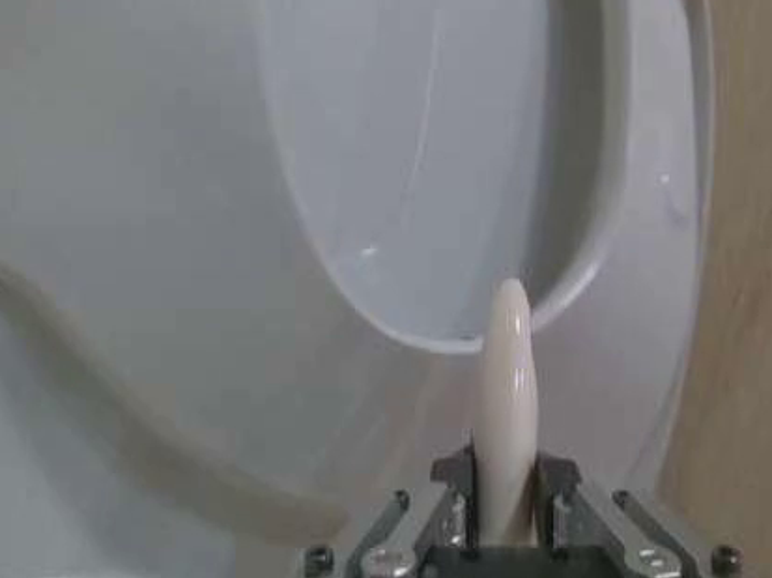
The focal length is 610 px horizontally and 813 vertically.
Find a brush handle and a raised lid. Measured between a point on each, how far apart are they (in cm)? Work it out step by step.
Brush handle: at (509, 410), depth ≈ 17.9 cm
Raised lid: at (81, 111), depth ≈ 16.3 cm
Difference in the image plane ≈ 13.2 cm
Depth difference = 17.9 - 16.3 = 1.6 cm
Total distance = √(difference in the image plane² + depth difference²) = √(13.2² + 1.6²) = 13.3 cm
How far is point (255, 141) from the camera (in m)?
0.19
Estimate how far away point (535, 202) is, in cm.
36.1
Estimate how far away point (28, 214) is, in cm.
16.6
